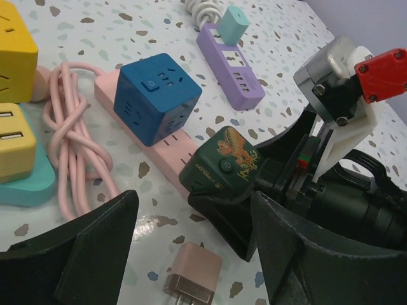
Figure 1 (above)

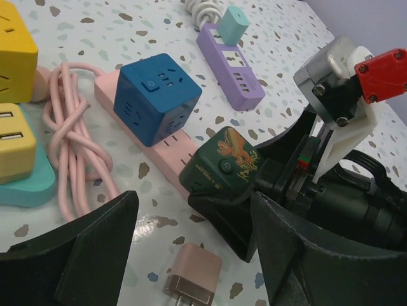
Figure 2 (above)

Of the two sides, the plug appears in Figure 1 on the left.
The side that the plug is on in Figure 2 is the left.
